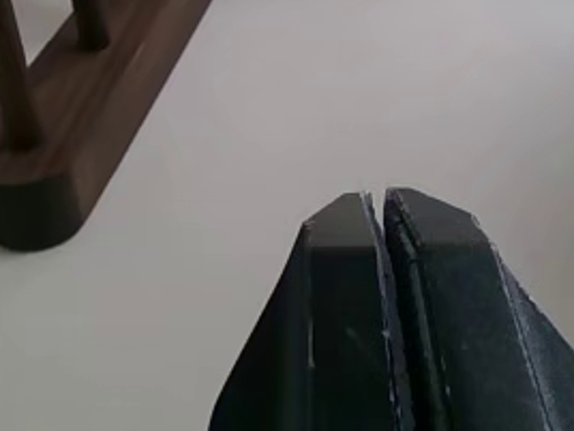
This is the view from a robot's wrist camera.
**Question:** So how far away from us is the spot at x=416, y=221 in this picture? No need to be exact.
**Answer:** Roughly 8 centimeters

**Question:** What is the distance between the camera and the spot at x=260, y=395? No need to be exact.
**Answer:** Roughly 7 centimeters

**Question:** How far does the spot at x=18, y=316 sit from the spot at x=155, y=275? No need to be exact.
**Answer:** Roughly 3 centimeters

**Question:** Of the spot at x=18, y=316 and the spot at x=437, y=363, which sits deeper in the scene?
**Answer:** The spot at x=18, y=316

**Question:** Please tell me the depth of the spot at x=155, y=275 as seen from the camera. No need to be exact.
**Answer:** Roughly 18 centimeters

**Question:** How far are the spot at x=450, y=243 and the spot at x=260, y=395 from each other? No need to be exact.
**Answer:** Roughly 2 centimeters

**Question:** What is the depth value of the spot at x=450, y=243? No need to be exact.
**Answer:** Roughly 8 centimeters

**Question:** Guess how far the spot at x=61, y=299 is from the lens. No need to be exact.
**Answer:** Roughly 18 centimeters

